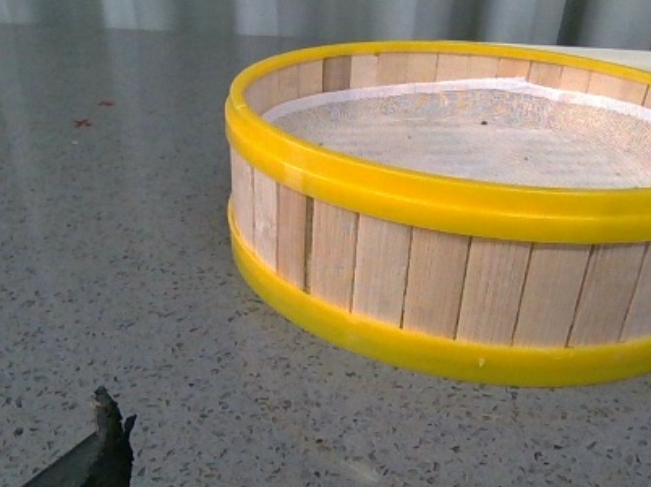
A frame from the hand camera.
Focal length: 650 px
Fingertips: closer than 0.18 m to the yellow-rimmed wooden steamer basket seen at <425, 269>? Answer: Yes.
